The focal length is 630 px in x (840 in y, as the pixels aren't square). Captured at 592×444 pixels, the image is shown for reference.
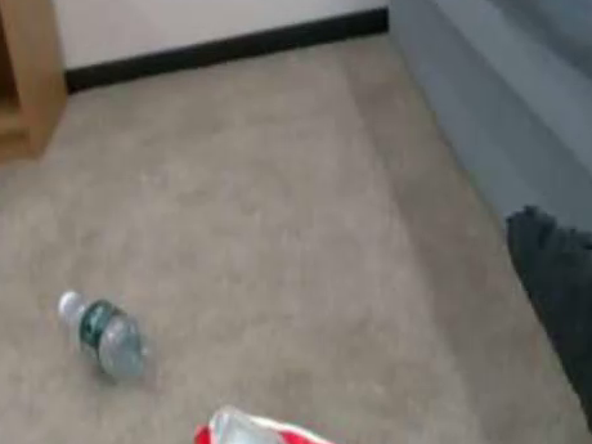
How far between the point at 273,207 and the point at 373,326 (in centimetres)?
29.2

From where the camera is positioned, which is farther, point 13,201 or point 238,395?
point 13,201

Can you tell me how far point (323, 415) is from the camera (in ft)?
2.314

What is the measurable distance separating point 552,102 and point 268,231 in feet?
1.491

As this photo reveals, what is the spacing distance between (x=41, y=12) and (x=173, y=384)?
37.21 inches

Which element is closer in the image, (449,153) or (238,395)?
(238,395)

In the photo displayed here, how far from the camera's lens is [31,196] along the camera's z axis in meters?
1.156

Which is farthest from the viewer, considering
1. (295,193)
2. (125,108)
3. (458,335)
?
(125,108)

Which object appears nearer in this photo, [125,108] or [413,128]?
[413,128]

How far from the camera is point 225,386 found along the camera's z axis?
0.747 meters

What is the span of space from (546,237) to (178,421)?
0.641 meters

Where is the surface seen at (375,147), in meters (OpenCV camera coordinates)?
(0.137, -0.101, 1.166)

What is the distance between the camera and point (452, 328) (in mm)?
795

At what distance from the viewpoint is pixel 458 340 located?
77.9 centimetres

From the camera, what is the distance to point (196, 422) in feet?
2.310

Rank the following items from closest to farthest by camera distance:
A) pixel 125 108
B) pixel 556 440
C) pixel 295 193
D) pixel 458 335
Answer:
pixel 556 440
pixel 458 335
pixel 295 193
pixel 125 108

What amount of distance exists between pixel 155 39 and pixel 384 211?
2.648ft

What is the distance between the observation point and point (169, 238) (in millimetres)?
1002

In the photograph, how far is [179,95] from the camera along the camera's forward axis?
1456 mm

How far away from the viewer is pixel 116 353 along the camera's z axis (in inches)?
29.11

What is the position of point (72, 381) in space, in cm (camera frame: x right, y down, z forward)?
(-28.5, 15.4, 76.5)

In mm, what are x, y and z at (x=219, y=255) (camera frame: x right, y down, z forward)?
(-119, 39, 953)

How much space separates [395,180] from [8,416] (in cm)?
66.2
